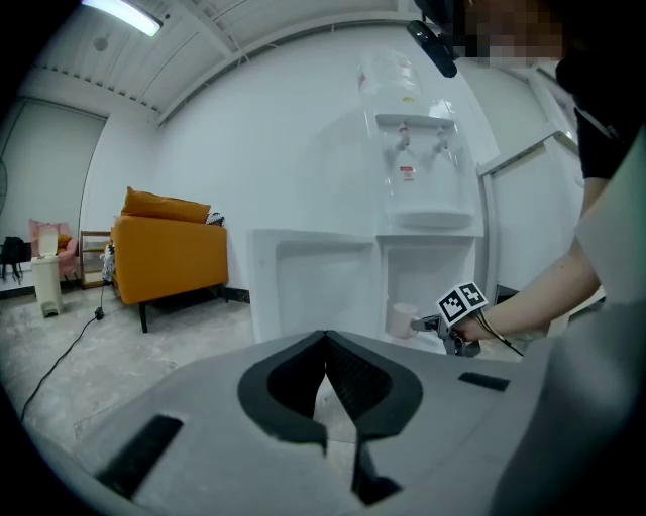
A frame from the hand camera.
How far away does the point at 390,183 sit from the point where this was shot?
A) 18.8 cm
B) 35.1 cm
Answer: B) 35.1 cm
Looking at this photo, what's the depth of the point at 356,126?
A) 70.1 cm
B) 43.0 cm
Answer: A) 70.1 cm
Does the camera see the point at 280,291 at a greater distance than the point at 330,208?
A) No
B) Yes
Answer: A) No
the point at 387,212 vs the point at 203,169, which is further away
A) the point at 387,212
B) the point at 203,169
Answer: B) the point at 203,169
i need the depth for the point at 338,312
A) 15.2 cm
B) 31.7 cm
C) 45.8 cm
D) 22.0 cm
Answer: B) 31.7 cm
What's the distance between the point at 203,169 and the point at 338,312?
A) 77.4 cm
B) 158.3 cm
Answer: B) 158.3 cm
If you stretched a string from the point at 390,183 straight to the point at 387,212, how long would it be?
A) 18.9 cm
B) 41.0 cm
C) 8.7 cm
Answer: C) 8.7 cm
